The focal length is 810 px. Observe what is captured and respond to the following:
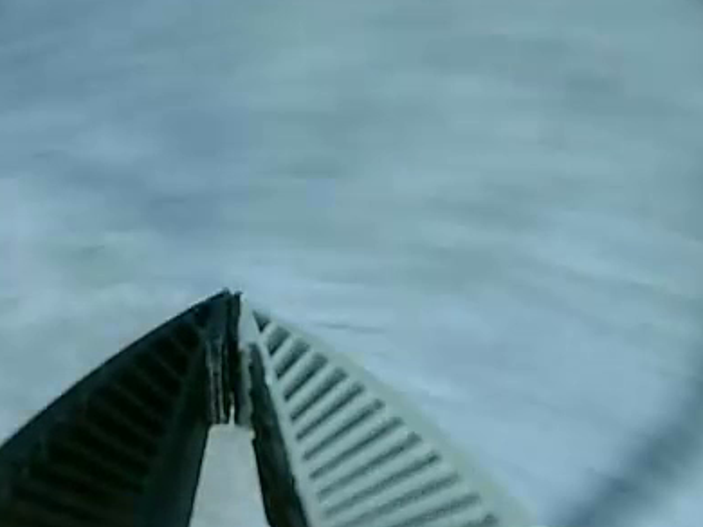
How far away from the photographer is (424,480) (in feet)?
0.30

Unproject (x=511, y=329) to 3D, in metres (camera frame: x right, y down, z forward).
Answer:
(0.027, 0.011, 0.145)

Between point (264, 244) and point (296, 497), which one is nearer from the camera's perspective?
point (296, 497)

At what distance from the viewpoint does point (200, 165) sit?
127 mm

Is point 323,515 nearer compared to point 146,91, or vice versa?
point 323,515

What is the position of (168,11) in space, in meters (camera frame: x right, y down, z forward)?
(-0.027, -0.037, 0.116)

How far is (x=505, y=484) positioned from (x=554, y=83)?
0.250ft

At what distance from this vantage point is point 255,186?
129 mm

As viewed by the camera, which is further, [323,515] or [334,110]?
[334,110]

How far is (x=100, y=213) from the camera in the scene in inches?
5.08

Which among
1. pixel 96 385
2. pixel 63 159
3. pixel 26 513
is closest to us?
pixel 26 513

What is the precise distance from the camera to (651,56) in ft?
0.41

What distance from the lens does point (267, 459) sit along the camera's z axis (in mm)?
105

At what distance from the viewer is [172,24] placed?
0.383ft

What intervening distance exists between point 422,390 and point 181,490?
56 millimetres

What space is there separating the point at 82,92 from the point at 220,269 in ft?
0.12

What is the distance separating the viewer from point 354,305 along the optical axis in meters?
0.14

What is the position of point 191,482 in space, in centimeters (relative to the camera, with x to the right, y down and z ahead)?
(-2.2, 3.0, 11.2)

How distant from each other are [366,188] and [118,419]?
5.4cm

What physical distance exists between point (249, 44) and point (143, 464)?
2.43 inches

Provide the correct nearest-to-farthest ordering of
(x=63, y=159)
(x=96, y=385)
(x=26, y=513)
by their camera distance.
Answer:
(x=26, y=513) → (x=96, y=385) → (x=63, y=159)

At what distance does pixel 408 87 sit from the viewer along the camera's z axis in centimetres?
12.4
